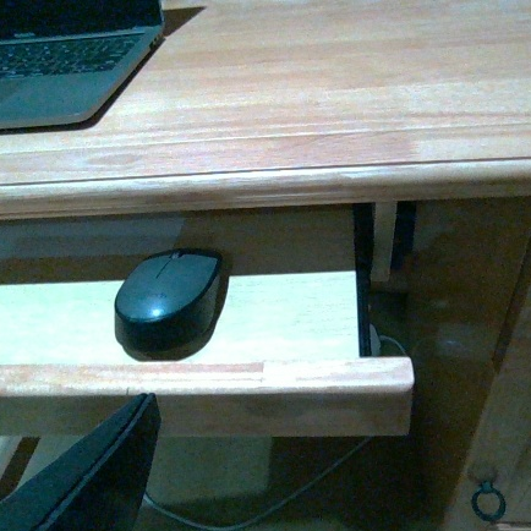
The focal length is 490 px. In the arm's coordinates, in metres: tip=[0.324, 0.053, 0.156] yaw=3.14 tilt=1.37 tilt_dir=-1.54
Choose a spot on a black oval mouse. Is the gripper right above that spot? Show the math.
Black oval mouse: pixel (165, 300)
Going straight down, the gripper lands at: (358, 524)
Gap right in the image ~ -0.102 m
Gap up in the image ~ 0.150 m
Image right, in the arm's axes = (cos(yaw), sin(yaw)) = (cos(3.14), sin(3.14)) = (-1.000, 0.002)
Image up, in the arm's axes = (-sin(yaw), cos(yaw)) = (-0.002, -1.000)
Move = gap right * image right + gap up * image up = -0.102 * (-1.000, 0.002) + 0.150 * (-0.002, -1.000) = (0.102, -0.150) m
Target = tip + move = (0.324, 0.053) + (0.102, -0.150) = (0.426, -0.097) m
Length of the move = sqrt(0.102**2 + (-0.150)**2) = 0.181 m
Lined up (within 0.02 m)? 0.181 >= 0.02, so no
